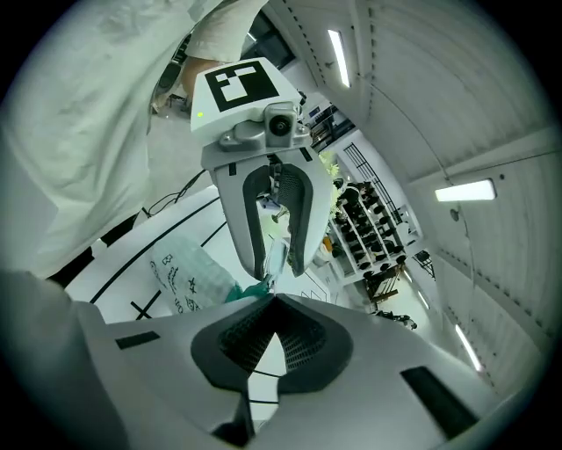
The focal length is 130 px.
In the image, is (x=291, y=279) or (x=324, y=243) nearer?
(x=291, y=279)

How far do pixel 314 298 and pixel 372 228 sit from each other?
2.761 m

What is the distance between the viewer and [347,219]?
9.021 ft

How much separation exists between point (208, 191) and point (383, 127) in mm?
3798

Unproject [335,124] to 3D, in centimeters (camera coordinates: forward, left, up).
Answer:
(509.9, -279.1, 507.0)

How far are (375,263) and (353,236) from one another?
0.838 meters

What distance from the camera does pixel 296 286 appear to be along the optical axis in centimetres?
51.2

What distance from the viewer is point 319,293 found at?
62.4cm

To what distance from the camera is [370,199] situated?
8.026 feet

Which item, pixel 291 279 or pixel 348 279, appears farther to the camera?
pixel 348 279

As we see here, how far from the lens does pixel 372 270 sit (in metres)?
2.613

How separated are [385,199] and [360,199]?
603.8 cm

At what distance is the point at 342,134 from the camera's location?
19.928ft

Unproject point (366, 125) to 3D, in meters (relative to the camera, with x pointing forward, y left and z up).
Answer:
(2.469, -2.277, 2.653)

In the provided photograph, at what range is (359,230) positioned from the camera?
2679 millimetres

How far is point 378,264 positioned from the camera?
2.542 metres

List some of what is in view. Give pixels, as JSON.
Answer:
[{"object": "teal zip", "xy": [248, 290]}]
